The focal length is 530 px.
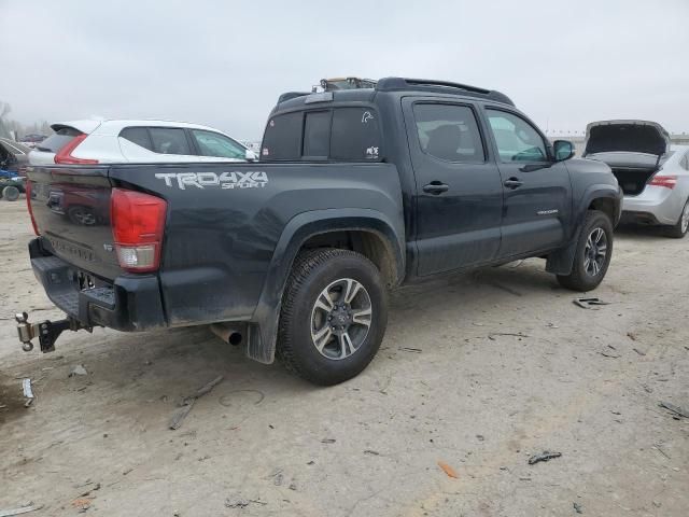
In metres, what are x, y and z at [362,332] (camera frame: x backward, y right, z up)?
(-3.54, 0.12, -0.50)

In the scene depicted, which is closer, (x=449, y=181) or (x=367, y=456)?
(x=367, y=456)

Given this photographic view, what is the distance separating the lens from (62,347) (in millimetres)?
4137

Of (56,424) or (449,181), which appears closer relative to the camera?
(56,424)

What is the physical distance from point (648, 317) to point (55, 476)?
4746 millimetres

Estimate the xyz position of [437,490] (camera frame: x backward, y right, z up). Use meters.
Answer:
(-2.43, 0.43, -1.07)

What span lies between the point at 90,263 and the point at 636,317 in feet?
14.7

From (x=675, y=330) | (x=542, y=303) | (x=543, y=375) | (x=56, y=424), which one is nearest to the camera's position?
(x=56, y=424)

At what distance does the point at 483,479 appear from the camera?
250 cm

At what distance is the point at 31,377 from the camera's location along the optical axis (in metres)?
3.63

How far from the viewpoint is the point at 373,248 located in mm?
3738

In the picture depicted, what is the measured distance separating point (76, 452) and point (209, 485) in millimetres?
819

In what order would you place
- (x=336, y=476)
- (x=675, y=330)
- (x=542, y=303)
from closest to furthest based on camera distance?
(x=336, y=476), (x=675, y=330), (x=542, y=303)

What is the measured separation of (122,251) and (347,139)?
1997 millimetres

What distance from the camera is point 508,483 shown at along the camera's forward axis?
8.12 feet

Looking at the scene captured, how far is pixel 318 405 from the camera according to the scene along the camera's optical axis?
3.21 metres

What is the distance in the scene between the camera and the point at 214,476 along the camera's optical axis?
8.32 feet

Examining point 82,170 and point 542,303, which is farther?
point 542,303

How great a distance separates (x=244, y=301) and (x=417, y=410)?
1207 mm

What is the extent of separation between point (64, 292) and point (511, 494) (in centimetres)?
283

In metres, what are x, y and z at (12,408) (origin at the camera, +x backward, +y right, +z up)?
(-3.20, -2.02, -0.91)

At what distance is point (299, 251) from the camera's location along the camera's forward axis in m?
3.37

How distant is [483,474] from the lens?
2541mm
